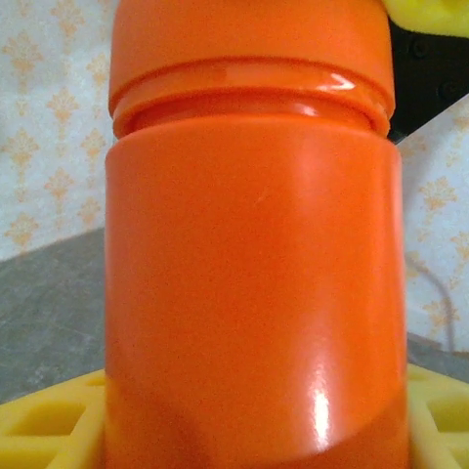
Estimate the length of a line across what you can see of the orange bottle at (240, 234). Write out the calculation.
Physical size ≈ 4.6 cm
Edges: (106, 234), (402, 234)
Apparent size = 402 − 106 = 296 px
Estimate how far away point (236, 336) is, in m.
0.048
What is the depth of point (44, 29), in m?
0.518
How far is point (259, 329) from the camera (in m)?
0.048
